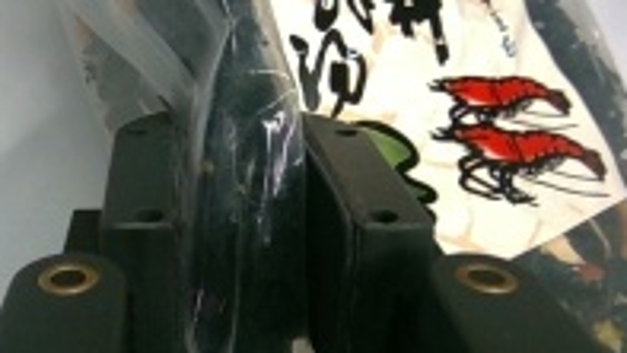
[INFO] camera-to-surface at (625,4) distance: 9 inches
[INFO] measured depth of the bag at (408,33): 5 inches
[INFO] true distance the surface at (507,23) to the surface at (415,154): 2 inches
[INFO] Euclidean the bag at (408,33)–the surface at (625,4): 5 inches
[INFO] the surface at (539,240) or the surface at (233,319) in front: The surface at (233,319)
